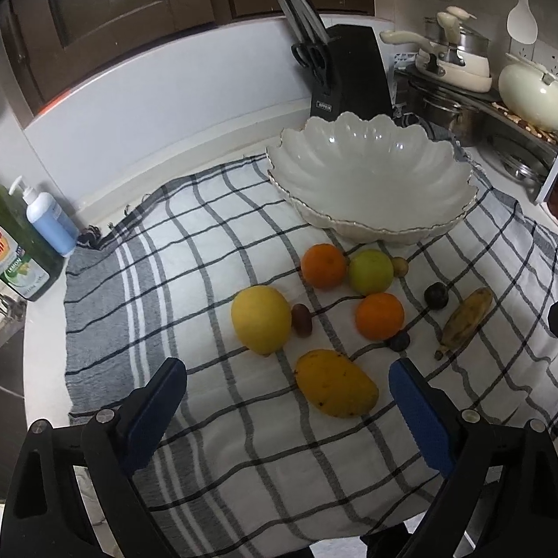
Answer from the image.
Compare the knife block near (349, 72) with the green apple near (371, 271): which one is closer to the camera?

the green apple

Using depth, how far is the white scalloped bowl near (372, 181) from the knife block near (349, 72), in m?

approx. 0.202 m

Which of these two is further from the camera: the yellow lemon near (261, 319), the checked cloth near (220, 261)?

the checked cloth

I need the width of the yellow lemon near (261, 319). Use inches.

approx. 2.1 in

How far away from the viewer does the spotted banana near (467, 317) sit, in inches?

approx. 8.9 in

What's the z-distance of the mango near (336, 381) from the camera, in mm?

approx. 204 mm

